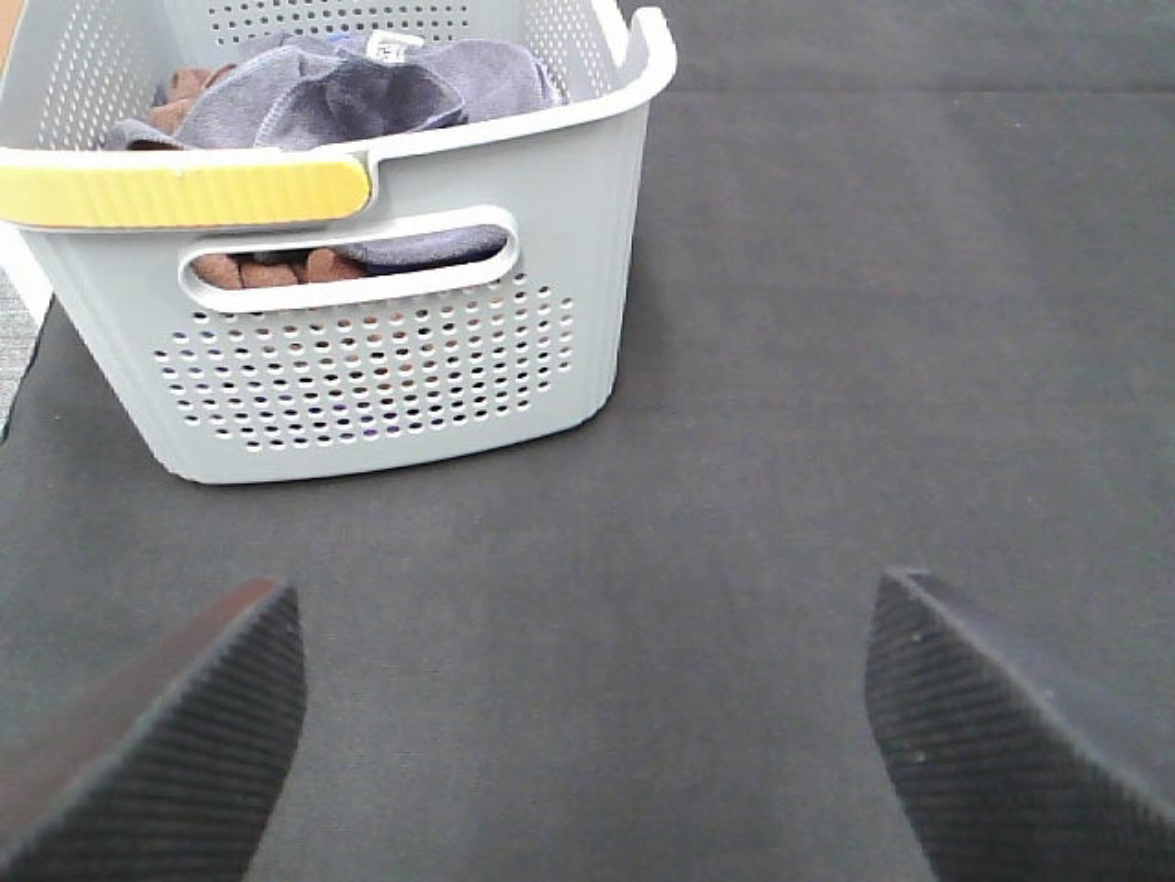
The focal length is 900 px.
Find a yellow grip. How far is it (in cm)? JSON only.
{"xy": [175, 190], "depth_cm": 29.0}
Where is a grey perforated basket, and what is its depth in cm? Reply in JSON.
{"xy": [393, 366], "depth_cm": 38.2}
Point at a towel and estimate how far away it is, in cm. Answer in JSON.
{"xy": [349, 90], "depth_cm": 47.9}
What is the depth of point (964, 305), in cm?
53.9
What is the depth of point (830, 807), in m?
0.349
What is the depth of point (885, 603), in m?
0.115
